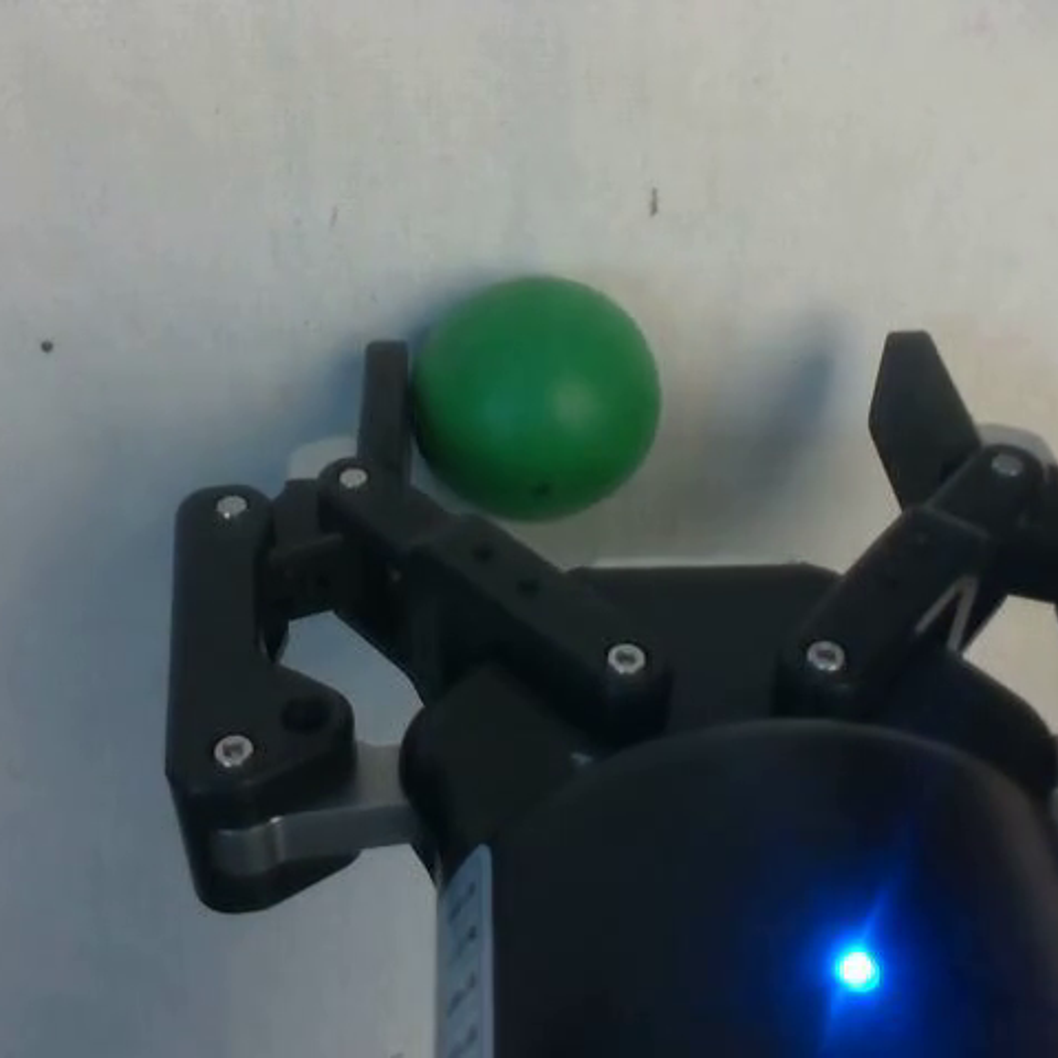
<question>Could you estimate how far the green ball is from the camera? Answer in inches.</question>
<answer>Approximately 8.4 in.</answer>
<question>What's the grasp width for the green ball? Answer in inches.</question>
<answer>It's about 1.6 in across.</answer>
